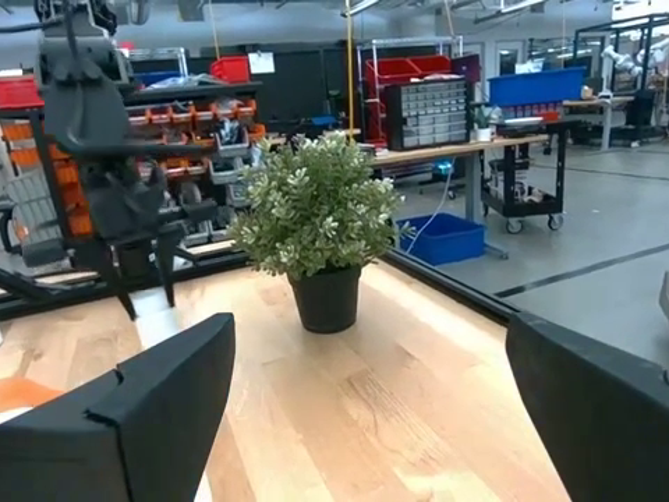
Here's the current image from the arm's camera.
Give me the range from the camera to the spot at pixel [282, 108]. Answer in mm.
4493
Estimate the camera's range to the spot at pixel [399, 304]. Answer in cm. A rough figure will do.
56
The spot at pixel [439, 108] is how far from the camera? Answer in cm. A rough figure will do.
273
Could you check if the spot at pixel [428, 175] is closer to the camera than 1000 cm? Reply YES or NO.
YES
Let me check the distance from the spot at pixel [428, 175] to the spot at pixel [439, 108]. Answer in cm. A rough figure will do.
194
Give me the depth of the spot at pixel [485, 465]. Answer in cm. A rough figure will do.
31
